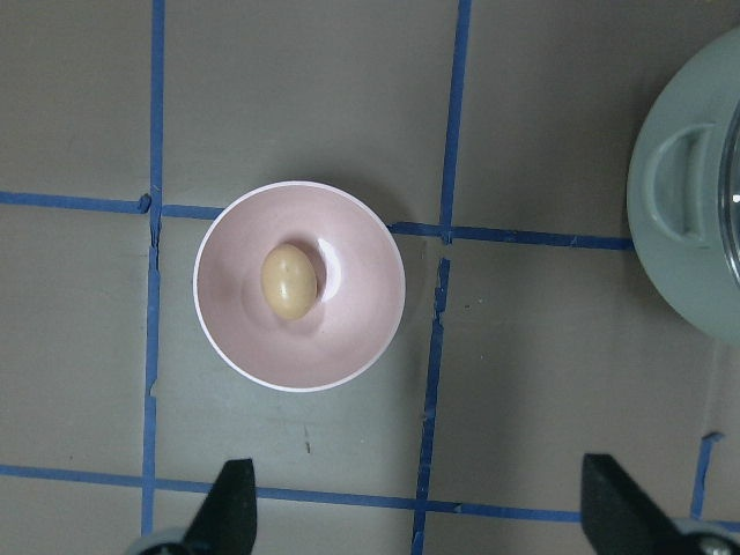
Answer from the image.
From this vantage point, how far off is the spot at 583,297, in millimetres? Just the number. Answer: 440
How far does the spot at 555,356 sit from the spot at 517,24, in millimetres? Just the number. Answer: 267
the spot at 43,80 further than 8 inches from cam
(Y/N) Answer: Y
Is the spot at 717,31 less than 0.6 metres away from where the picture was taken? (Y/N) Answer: Y
